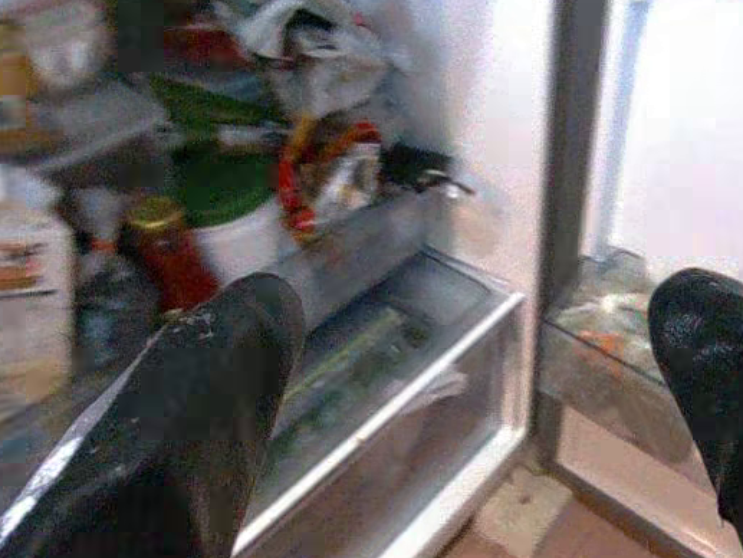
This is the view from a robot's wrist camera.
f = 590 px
Planning a pinch grasp: is the green lid near (220, 186) narrower than the 2 in finger gap?
No

Find the depth of the green lid near (220, 186). (Unit: inches) Leave out the unit.
19.3

